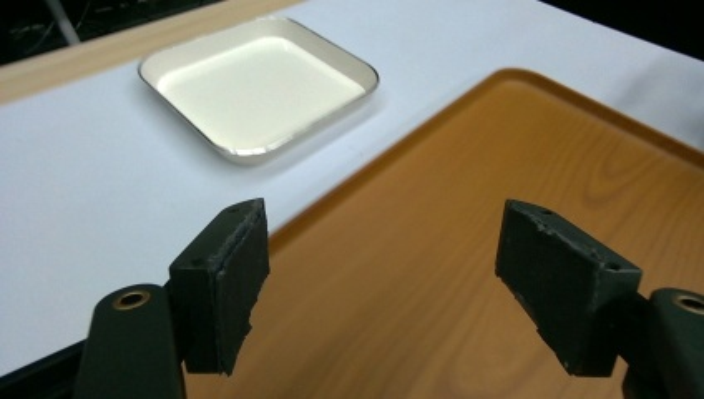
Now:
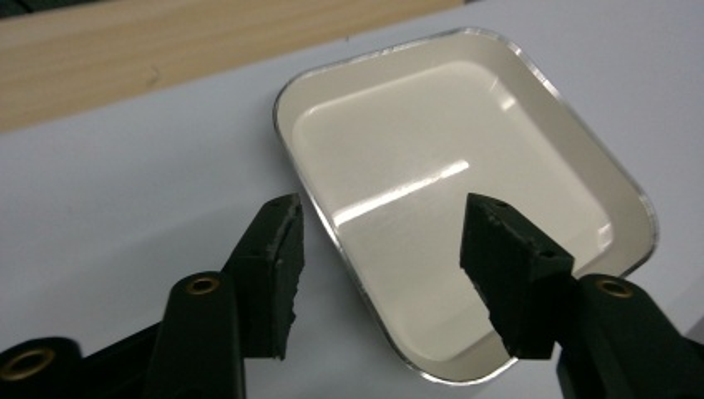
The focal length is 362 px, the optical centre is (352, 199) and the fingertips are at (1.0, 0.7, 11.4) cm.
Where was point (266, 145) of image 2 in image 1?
[142, 95]
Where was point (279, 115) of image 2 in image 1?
[145, 76]
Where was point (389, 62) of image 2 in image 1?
[214, 42]
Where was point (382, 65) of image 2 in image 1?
[210, 44]
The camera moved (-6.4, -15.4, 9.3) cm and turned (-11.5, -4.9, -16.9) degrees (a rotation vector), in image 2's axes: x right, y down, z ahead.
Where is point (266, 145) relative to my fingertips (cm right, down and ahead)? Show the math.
In image 1: (142, 95)
Lens distortion: small
With the camera's turn undone = (142, 95) rotated by (11.5, 4.9, 16.9) degrees = (215, -40)
Disparity in y = -40 - 145 = -185 px
Pixels from centre = -40 - 199 = -239 px
Depth = (focal length × move down - pixels from centre × move ahead) / disparity = (362 × (-15.4) - (-239) × 9.3) / (-185) = (-5574.8 - (-2222.7)) / (-185) = -3352.1 / (-185) = 18.1 cm
Right of the camera = (x - centre x) × depth / focal length = (266 - 352) × 18.1 / 362 = -4.3 cm
Down from the camera = (y - centre y) × depth / focal length = (145 - 199) × 18.1 / 362 = -2.7 cm
From the fingertips = (right, down, depth) - fingertips = (-4.3, -2.7, 18.1) - (1.0, 0.7, 11.4) = (-5.3, -3.4, 6.7) cm
Would closing now pinch that exact spot? no
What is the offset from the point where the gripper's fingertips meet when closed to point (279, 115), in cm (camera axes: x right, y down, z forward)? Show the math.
In image 1: (145, 76)
Lens distortion: small
With the camera's turn undone = (145, 76) rotated by (11.5, 4.9, 16.9) degrees = (222, -61)
Disparity in y = -61 - 115 = -176 px
Pixels from centre = -61 - 199 = -260 px
Depth = (focal length × move down - pixels from centre × move ahead) / disparity = (362 × (-15.4) - (-260) × 9.3) / (-176) = (-5574.8 - (-2418)) / (-176) = -3156.8 / (-176) = 17.9 cm
Right of the camera = (x - centre x) × depth / focal length = (279 - 352) × 17.9 / 362 = -3.6 cm
Down from the camera = (y - centre y) × depth / focal length = (115 - 199) × 17.9 / 362 = -4.2 cm
From the fingertips = (right, down, depth) - fingertips = (-3.6, -4.2, 17.9) - (1.0, 0.7, 11.4) = (-4.6, -4.9, 6.5) cm
Would closing now pinch that exact spot? no
